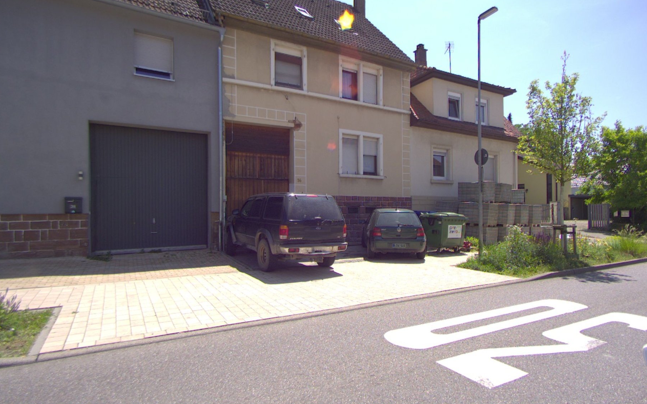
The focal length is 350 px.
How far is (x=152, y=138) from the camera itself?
424 inches

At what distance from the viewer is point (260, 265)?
26.0 ft

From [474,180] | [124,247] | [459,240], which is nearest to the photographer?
[124,247]

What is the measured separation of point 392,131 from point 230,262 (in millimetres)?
9426

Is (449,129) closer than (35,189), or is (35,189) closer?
(35,189)

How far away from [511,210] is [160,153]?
1336cm

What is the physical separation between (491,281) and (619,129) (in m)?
24.0

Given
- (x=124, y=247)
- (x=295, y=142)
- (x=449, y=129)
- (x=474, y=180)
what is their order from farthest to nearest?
(x=449, y=129)
(x=474, y=180)
(x=295, y=142)
(x=124, y=247)

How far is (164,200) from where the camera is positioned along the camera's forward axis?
10.9 m

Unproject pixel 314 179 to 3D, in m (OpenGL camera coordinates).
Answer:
(-0.33, 0.80, -13.13)

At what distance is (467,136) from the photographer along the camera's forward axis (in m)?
17.7

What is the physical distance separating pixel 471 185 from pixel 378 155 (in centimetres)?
402

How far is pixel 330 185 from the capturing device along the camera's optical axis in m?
13.5

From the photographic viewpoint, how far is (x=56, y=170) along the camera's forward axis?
29.6ft

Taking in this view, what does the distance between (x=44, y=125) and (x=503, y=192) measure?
53.4 feet

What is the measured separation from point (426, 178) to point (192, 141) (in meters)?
10.2

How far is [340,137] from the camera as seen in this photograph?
1402 centimetres

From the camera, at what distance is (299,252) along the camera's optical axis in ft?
24.6

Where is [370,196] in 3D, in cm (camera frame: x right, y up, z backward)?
(191, 20, -1443)

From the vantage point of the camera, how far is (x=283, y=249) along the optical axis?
24.2 feet

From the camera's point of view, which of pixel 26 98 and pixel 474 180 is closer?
pixel 26 98

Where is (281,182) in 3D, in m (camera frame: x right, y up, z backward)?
(-1.56, 0.68, -12.97)

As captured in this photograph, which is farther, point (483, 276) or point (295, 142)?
point (295, 142)
